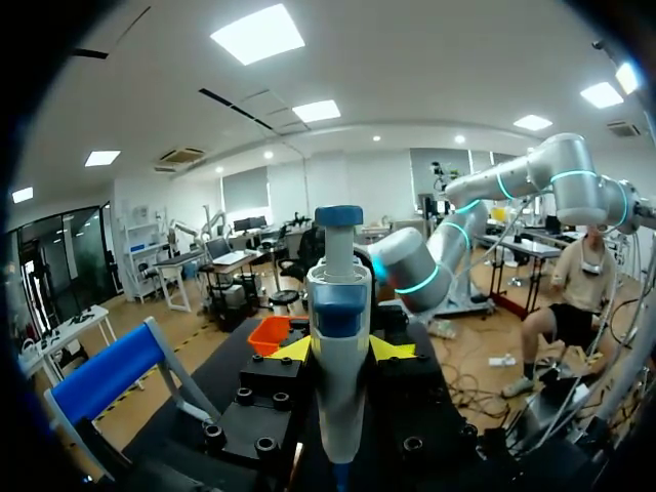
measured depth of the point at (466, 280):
212.9 centimetres
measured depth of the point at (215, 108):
187.2 centimetres
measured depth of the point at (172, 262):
245.3 centimetres
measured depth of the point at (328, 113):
266.3 centimetres
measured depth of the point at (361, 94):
221.1 centimetres
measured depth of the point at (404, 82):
184.7 centimetres
